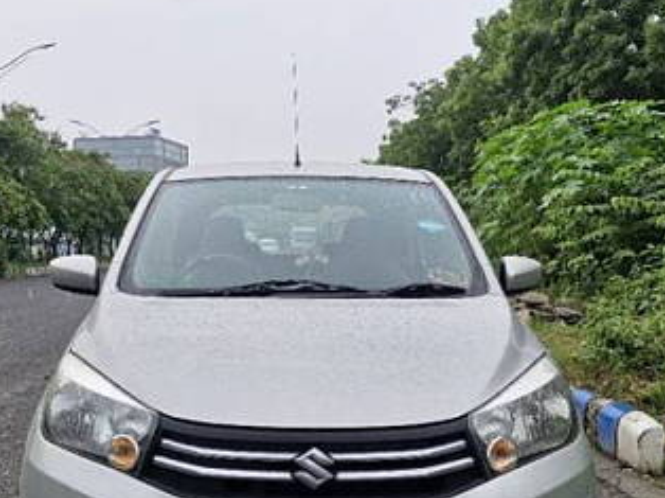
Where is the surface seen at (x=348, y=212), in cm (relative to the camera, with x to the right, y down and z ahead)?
(6, -14, 380)

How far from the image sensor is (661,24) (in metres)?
17.7

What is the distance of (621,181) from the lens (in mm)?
9802

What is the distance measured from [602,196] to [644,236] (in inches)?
26.4

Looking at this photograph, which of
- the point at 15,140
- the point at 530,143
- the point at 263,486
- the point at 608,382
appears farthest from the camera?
the point at 15,140

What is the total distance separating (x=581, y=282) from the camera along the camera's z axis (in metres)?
9.45

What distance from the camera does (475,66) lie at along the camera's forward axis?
1241 inches

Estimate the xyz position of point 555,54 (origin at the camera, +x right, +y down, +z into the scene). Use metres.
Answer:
(4.51, -3.94, 20.60)

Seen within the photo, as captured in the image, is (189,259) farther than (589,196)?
No

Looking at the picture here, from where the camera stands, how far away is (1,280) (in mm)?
31077

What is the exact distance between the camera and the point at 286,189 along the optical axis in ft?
12.9

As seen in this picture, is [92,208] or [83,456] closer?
[83,456]

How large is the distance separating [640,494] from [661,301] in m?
2.56

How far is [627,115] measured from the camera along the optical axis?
11.2 meters

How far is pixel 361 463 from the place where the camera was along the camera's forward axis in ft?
7.56

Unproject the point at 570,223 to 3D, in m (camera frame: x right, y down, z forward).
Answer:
(2.25, -0.23, 9.57)

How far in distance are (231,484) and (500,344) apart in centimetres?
94

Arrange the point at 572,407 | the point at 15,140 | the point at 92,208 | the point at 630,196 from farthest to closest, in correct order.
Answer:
the point at 92,208
the point at 15,140
the point at 630,196
the point at 572,407

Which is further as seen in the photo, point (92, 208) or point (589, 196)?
point (92, 208)

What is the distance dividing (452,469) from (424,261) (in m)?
1.31

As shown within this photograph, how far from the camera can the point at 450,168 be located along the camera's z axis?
3557 cm

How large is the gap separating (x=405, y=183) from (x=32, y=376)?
4.76m

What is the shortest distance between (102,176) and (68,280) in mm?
47404
